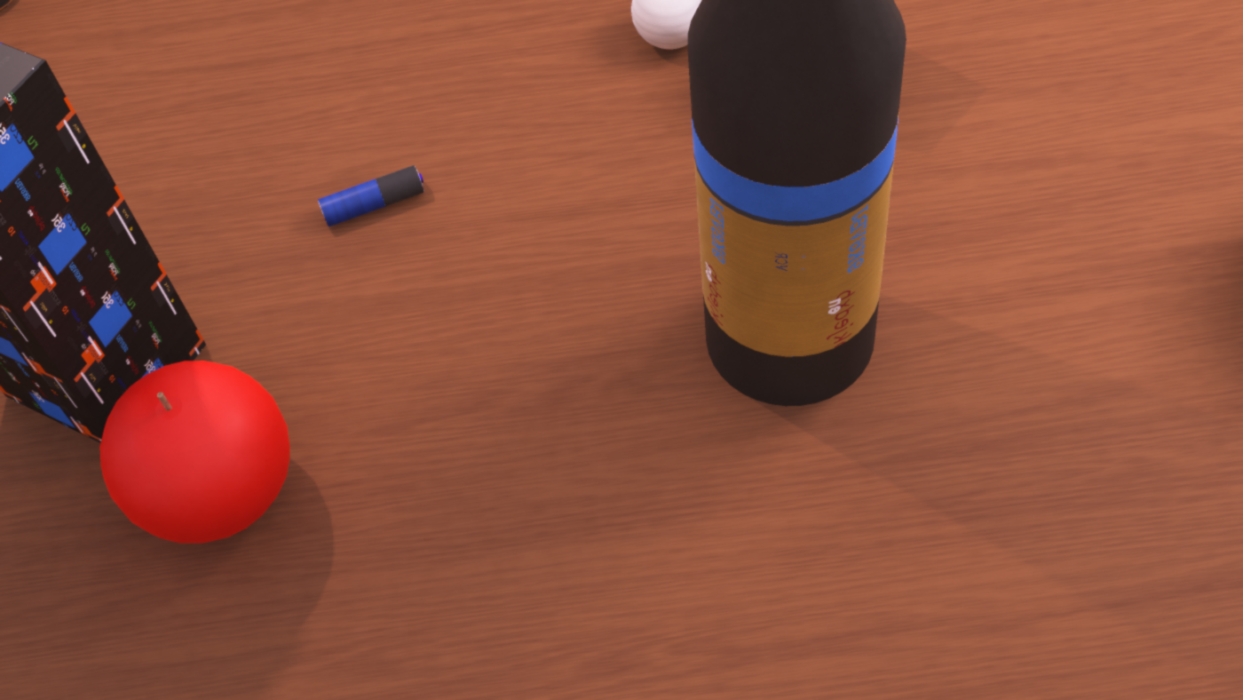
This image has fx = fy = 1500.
The estimated depth of the battery at x=371, y=195 from the camera is 73 cm.
The depth at the spot at pixel x=314, y=505 is 65 cm.
The depth at the spot at pixel x=743, y=291 is 60 cm.
The distance between the camera and the spot at pixel x=169, y=450 comes out to 59 cm.
Of the spot at pixel x=939, y=695 and the spot at pixel x=209, y=355, the camera is closer to the spot at pixel x=939, y=695.
